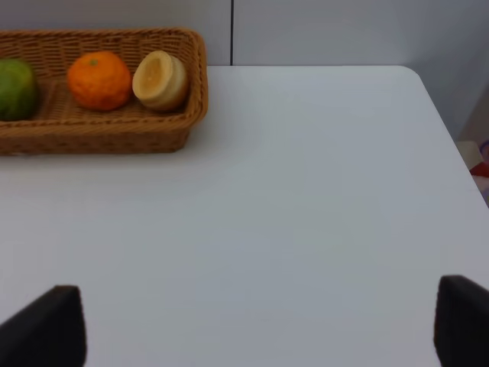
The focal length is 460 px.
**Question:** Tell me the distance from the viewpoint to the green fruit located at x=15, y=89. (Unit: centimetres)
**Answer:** 52.7 cm

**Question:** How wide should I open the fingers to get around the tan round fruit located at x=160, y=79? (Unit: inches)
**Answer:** 2.7 in

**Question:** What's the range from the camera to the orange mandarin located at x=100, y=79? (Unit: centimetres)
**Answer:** 54.7 cm

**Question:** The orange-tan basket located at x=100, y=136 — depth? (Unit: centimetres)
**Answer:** 51.1 cm

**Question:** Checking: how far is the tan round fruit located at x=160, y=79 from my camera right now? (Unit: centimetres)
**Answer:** 54.8 cm

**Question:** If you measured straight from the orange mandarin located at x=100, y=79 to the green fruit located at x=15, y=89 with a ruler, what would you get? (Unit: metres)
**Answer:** 0.093 m

